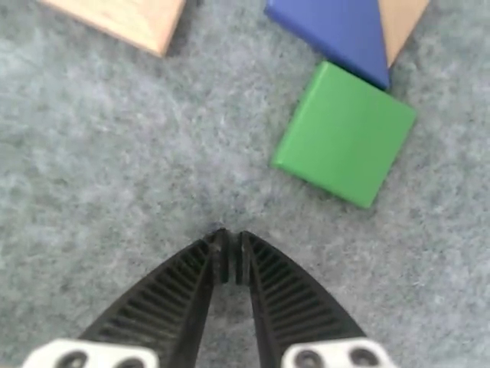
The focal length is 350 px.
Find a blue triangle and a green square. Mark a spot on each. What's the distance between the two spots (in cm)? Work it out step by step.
Blue triangle: at (342, 28), depth ~ 10.6 cm
Green square: at (344, 137), depth ~ 11.1 cm
Gap in the image plane ~ 3.3 cm
Depth gap = 11.1 - 10.6 = 0.5 cm
Total distance = sqrt(gap in the image plane**2 + depth gap**2) = sqrt(3.3**2 + 0.5**2) = 3.3 cm
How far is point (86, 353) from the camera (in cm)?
7.2
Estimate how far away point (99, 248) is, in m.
0.111
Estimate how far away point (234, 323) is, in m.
0.128
